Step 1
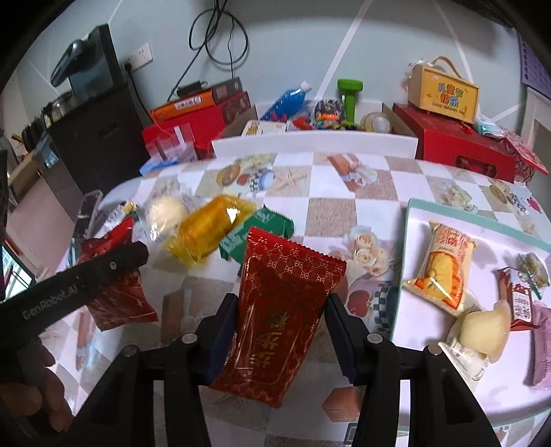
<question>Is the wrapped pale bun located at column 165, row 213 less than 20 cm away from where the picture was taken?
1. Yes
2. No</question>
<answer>2</answer>
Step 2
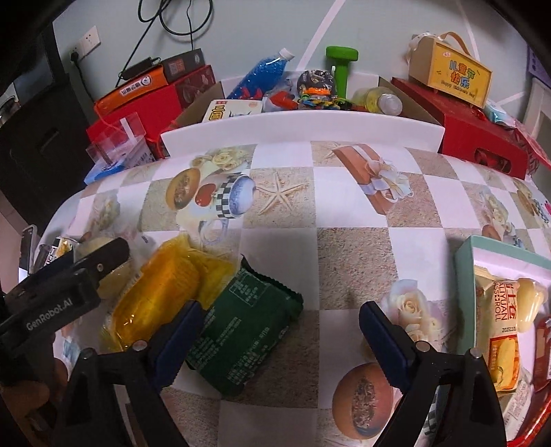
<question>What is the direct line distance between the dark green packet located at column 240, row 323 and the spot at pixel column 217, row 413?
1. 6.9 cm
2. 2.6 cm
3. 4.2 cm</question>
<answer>1</answer>
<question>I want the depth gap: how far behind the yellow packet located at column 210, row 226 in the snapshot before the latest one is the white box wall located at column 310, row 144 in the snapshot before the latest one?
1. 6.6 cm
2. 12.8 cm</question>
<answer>2</answer>
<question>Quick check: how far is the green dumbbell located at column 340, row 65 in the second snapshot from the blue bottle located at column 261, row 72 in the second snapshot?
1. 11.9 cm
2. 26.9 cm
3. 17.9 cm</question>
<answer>3</answer>
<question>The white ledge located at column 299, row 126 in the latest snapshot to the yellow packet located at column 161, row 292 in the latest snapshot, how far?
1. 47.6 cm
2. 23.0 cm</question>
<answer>2</answer>
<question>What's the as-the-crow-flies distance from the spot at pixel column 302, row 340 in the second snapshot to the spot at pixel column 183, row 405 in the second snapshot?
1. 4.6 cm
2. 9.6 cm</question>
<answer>2</answer>
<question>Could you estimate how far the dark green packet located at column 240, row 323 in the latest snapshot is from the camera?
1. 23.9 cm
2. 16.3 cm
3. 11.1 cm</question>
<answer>3</answer>
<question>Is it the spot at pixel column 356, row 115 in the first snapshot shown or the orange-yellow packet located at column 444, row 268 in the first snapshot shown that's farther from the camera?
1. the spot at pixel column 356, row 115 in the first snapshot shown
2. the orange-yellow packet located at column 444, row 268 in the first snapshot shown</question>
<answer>1</answer>
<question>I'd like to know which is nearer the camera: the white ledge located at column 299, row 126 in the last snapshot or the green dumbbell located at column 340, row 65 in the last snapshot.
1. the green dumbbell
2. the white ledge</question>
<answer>2</answer>
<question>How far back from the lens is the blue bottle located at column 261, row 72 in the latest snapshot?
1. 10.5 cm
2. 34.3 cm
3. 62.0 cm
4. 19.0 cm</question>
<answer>2</answer>
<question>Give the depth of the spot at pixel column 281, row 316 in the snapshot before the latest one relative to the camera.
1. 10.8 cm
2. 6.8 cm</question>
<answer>1</answer>
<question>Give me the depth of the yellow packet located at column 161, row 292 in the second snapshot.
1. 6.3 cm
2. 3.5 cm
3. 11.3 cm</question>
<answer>3</answer>
